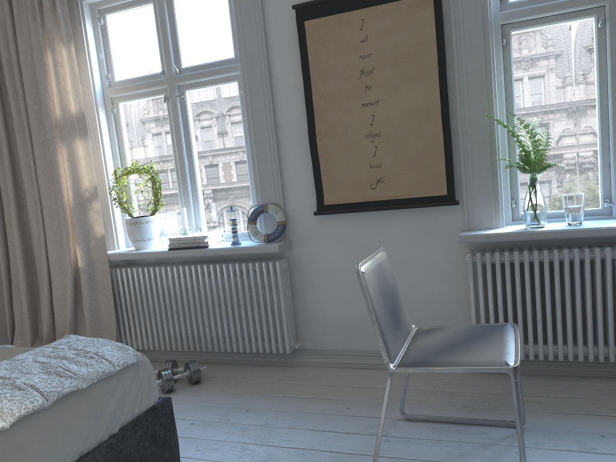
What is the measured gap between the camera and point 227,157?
131 inches

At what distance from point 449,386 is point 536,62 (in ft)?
5.46

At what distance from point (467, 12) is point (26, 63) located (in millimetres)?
2604

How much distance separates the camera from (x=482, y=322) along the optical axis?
2662 millimetres

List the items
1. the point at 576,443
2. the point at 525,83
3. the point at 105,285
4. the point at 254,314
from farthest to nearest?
the point at 105,285
the point at 254,314
the point at 525,83
the point at 576,443

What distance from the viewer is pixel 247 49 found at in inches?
118

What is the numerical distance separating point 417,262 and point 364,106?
88 cm

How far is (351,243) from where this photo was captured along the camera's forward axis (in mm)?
2992

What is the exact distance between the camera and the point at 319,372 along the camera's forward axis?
9.93 ft

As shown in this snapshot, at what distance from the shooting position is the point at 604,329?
2.58 meters

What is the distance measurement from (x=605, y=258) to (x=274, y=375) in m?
1.81

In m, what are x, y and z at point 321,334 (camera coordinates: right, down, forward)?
(0.08, 0.55, 3.14)

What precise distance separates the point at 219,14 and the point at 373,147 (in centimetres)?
128

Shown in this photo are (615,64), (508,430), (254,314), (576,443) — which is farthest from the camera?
(254,314)

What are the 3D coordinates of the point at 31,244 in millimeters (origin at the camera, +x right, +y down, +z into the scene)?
(-1840, 25, 3551)

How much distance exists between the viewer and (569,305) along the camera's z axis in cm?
251

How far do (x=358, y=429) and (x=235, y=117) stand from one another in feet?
6.39

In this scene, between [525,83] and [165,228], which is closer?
[525,83]

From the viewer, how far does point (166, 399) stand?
2.07 meters

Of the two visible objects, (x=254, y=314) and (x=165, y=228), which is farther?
(x=165, y=228)

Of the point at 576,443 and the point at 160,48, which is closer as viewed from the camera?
the point at 576,443

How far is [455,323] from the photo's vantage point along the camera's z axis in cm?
286

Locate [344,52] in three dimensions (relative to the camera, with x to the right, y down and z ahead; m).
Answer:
(0.19, -0.99, 2.79)
